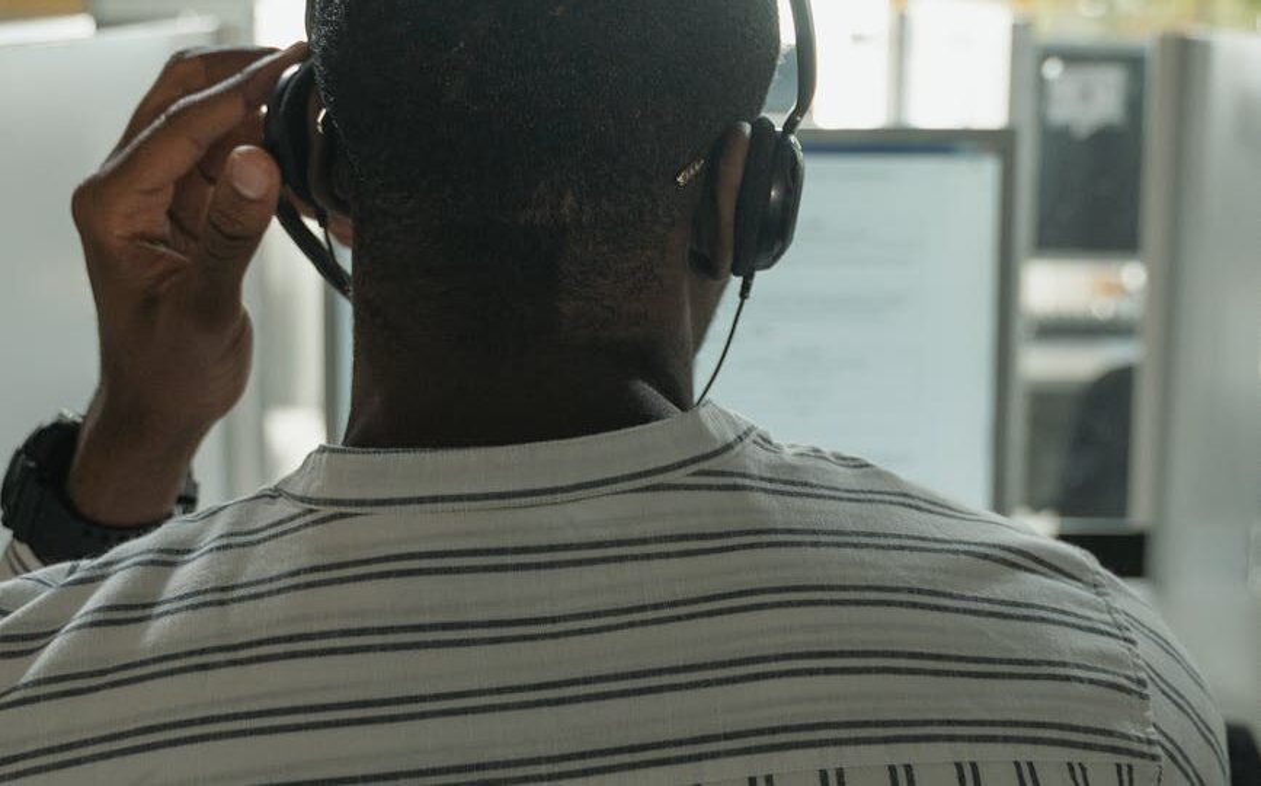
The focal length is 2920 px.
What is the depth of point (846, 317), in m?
1.712
